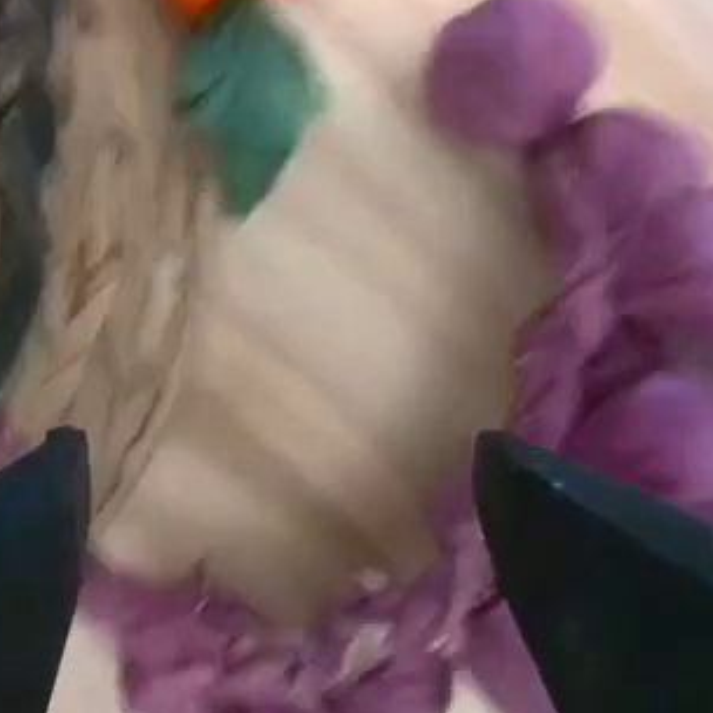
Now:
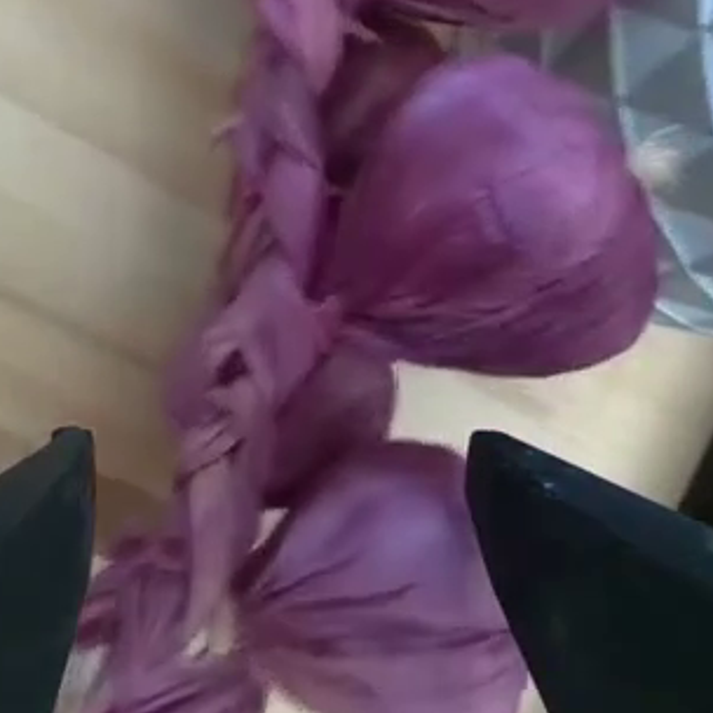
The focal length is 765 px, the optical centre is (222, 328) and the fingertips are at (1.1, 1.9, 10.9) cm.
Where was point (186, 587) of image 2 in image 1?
[445, 608]
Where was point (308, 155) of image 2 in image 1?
[581, 393]
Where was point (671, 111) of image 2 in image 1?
out of view
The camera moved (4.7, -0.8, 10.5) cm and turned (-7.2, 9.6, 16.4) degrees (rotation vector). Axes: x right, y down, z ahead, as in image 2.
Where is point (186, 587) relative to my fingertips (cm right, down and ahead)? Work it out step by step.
Match in image 1: (445, 608)
Lens distortion: small
Corrected for the turn = (445, 608) rotated by (7.2, -9.6, -16.4) degrees = (359, 445)
Parallax in x = 359 - 186 = 173 px
Pixels from centre = 359 - 222 = 137 px
Depth = (focal length * move right - pixels from centre * move ahead) / parallax = (765 * 4.7 - 137 * 10.5) / 173 = (3595.5 - 1438.5) / 173 = 2157 / 173 = 12.5 cm
Right of the camera = (x - centre x) * depth / focal length = (186 - 222) * 12.5 / 765 = -0.6 cm
Down from the camera = (y - centre y) * depth / focal length = (587 - 328) * 12.5 / 765 = 4.2 cm
From the fingertips = (right, down, depth) - fingertips = (-0.6, 4.2, 12.5) - (1.1, 1.9, 10.9) = (-1.7, 2.3, 1.6) cm
Is that point where the fingertips would close? no
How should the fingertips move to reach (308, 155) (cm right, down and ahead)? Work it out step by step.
Match in image 1: (581, 393)
Lens distortion: small
Corrected for the turn = (581, 393) rotated by (7.2, -9.6, -16.4) degrees = (428, 216)
Parallax in x = 428 - 308 = 120 px
Pixels from centre = 428 - 222 = 206 px
Depth = (focal length * move right - pixels from centre * move ahead) / parallax = (765 * 4.7 - 206 * 10.5) / 120 = (3595.5 - 2163) / 120 = 1432.5 / 120 = 11.9 cm
Right of the camera = (x - centre x) * depth / focal length = (308 - 222) * 11.9 / 765 = 1.3 cm
Down from the camera = (y - centre y) * depth / focal length = (155 - 328) * 11.9 / 765 = -2.7 cm
From the fingertips = (right, down, depth) - fingertips = (1.3, -2.7, 11.9) - (1.1, 1.9, 10.9) = (0.2, -4.6, 1.0) cm
Is that point where the fingertips would close? no
